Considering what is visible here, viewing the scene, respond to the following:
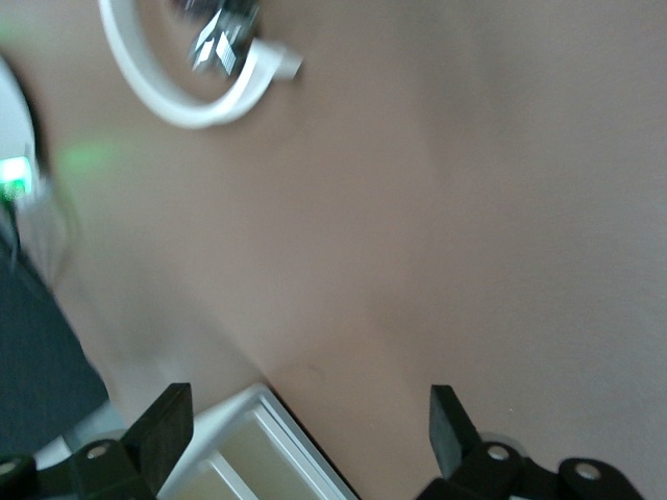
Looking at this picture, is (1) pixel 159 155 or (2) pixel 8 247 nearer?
(1) pixel 159 155

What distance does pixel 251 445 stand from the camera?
414 millimetres

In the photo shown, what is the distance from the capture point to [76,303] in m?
0.611

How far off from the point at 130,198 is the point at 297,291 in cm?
22.1

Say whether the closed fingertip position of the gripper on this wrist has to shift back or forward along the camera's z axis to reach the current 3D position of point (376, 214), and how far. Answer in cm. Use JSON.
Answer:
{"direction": "forward", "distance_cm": 12.5}

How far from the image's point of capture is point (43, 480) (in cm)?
9.9

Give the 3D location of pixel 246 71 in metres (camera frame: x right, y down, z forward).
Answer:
(-0.060, -0.122, 0.267)

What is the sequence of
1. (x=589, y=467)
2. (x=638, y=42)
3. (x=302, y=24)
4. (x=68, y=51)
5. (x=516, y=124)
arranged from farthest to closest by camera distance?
(x=68, y=51) > (x=302, y=24) > (x=516, y=124) > (x=638, y=42) > (x=589, y=467)

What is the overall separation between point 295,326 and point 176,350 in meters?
0.219

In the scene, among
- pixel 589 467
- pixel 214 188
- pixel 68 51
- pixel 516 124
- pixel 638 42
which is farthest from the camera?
pixel 68 51

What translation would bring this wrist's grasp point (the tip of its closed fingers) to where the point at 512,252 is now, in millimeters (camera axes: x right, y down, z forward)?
(120, -63, 87)

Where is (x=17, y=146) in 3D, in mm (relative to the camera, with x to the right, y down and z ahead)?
(-366, -124, 458)

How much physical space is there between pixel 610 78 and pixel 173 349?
1.692 ft

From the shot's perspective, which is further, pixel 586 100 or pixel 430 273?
pixel 430 273

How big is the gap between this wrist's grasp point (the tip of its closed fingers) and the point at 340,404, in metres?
0.249

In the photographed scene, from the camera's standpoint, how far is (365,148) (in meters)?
0.273

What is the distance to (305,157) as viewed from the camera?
0.984ft

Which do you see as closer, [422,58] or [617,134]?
[617,134]

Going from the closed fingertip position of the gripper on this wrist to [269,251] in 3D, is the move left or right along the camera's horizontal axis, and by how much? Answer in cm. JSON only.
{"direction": "left", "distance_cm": 4.9}

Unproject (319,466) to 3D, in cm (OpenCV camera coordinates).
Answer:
(-1.9, 23.0, 43.5)

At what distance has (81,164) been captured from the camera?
0.454 metres

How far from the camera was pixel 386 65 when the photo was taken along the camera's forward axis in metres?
0.244

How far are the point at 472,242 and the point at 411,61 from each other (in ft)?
0.383

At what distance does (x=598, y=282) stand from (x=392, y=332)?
0.491 feet

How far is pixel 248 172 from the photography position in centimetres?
33.4

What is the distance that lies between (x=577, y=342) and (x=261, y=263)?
10.05 inches

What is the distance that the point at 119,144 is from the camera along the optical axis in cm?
40.6
